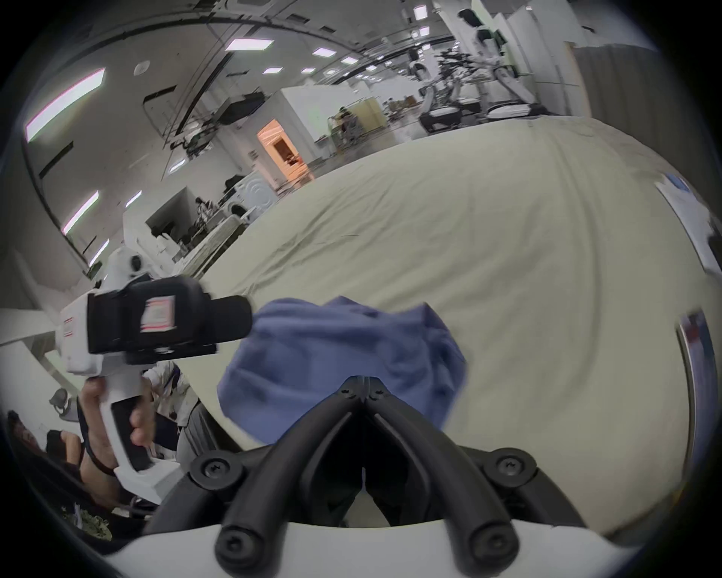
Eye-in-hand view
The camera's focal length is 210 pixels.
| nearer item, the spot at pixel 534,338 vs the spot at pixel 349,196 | the spot at pixel 534,338 |
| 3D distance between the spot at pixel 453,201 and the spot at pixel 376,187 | 26.4 centimeters |
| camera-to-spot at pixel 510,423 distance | 10.3 centimeters |
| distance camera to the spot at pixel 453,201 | 31.0 centimeters |
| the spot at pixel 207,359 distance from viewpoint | 34.5 centimeters |
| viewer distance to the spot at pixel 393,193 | 43.6 centimeters |
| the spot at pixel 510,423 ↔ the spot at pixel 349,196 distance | 58.8 centimeters |
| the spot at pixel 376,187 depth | 51.7 centimeters |
